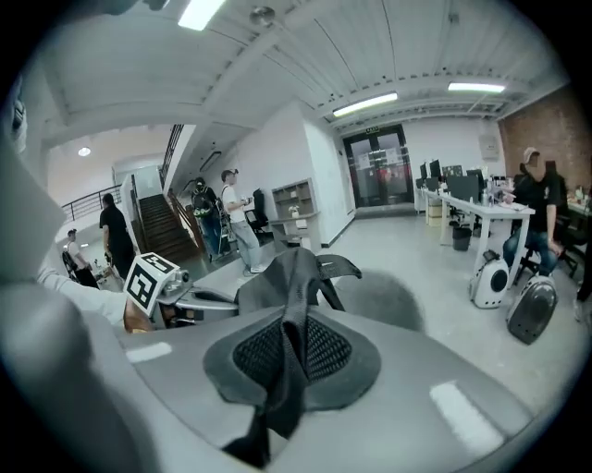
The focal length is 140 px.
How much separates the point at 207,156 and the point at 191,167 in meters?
0.794

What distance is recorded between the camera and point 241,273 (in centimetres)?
229.2

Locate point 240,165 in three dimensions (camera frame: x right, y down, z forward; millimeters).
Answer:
(-1423, -1797, 3199)

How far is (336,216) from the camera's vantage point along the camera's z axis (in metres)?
2.973

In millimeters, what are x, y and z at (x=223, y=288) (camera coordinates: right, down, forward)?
(-1127, 818, 1956)

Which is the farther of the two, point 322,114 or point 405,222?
point 405,222

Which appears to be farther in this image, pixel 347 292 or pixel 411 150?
pixel 411 150

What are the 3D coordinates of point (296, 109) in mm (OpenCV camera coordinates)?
(10, -2263, 1981)

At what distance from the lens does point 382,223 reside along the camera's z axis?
10.909 ft

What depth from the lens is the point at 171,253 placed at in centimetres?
308.2

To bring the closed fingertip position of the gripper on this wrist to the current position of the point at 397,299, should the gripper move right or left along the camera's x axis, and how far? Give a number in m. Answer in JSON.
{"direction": "right", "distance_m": 0.984}

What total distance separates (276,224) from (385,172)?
12.247 feet

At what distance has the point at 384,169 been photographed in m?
3.660

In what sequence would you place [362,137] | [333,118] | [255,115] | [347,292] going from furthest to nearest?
[362,137] → [333,118] → [255,115] → [347,292]

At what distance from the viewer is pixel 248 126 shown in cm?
227.6

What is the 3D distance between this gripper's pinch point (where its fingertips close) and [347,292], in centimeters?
152.7

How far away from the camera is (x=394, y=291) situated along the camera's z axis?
3.981 feet

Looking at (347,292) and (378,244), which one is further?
(378,244)

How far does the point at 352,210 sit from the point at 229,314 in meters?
4.638

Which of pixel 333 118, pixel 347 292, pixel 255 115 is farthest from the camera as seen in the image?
pixel 333 118

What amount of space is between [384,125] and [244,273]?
5.344m

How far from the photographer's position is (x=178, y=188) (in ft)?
15.127

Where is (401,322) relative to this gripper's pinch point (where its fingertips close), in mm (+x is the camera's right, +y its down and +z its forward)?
(871, 656, 760)

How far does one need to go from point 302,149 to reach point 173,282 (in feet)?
8.548

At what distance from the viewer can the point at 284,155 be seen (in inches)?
96.31

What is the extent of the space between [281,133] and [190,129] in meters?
1.730

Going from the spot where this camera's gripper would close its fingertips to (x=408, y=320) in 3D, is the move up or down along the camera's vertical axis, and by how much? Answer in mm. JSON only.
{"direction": "down", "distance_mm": 641}
